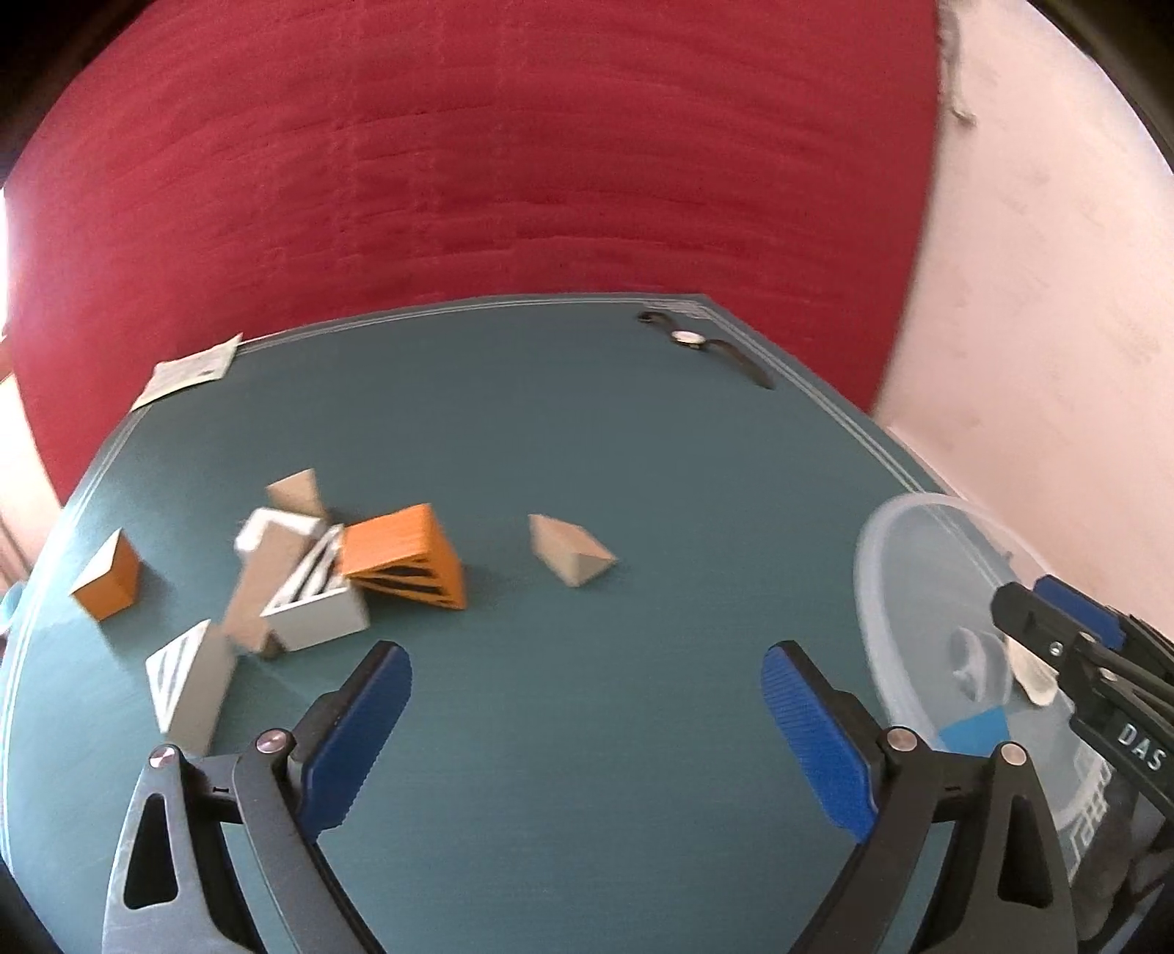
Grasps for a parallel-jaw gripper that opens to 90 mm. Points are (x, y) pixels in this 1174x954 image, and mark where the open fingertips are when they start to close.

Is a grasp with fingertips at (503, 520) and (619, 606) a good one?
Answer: Yes

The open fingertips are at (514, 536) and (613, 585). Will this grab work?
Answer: Yes

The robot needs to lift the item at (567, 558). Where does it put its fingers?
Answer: [[524, 509], [607, 610]]

